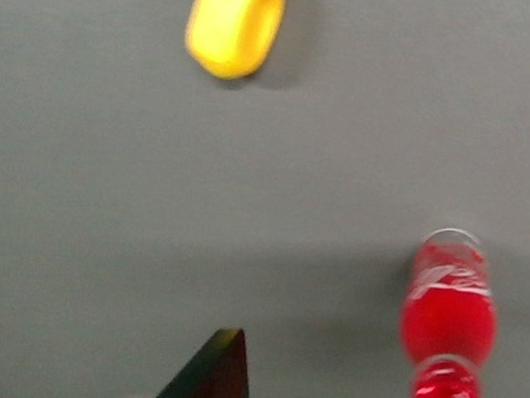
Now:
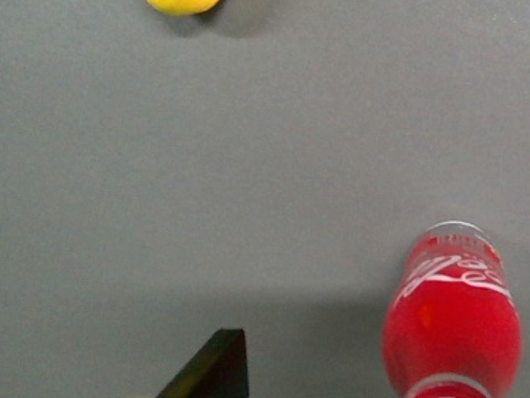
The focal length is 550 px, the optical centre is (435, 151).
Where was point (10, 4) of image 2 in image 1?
[95, 66]
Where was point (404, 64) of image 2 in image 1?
[407, 110]
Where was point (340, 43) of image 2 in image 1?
[356, 93]
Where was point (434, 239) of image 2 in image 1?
[433, 247]
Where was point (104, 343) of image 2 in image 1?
[179, 326]
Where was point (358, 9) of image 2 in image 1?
[370, 66]
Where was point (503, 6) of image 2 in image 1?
[484, 63]
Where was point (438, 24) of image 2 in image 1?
[433, 78]
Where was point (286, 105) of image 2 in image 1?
[315, 143]
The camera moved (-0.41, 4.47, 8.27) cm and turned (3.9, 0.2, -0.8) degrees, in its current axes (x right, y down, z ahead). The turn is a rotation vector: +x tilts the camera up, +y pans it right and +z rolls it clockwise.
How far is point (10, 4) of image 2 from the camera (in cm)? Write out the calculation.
In image 1: (95, 66)
Lens distortion: too large to triangulate
Depth by eye ≈ 30.0 cm
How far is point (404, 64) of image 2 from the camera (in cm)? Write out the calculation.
In image 1: (407, 110)
Lens distortion: small
With the camera's turn undone = (407, 110) rotated by (-3.9, -0.2, 0.8) degrees = (405, 147)
Parallax in y = 147 − 64 = 83 px
Pixels from centre = 147 − 151 = -4 px
Depth = (focal length × move down − pixels from centre × move ahead) / parallax = (550 × 4.47 − (-4) × 8.27) / 83 = (2458.5 − (-33.08)) / 83 = 2491.58 / 83 = 30.0 cm
